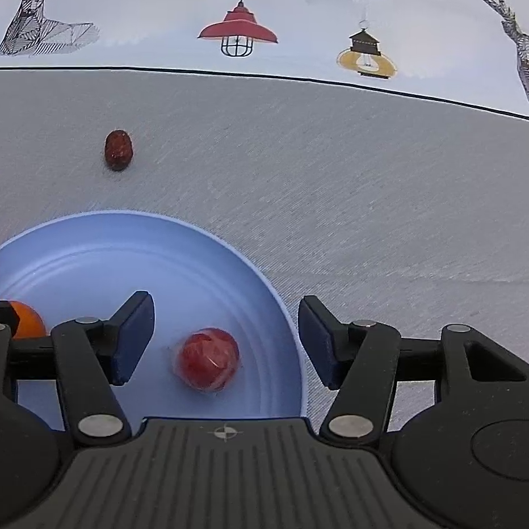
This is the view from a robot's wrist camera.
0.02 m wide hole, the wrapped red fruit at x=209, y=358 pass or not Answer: No.
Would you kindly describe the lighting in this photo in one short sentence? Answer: The scene is evenly lit, with soft light and no harsh shadows.
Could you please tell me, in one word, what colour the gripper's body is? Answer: Black
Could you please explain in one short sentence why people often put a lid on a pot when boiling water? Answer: A lid traps heat, so the water boils sooner and less energy is used.
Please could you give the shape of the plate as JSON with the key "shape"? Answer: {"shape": "round"}
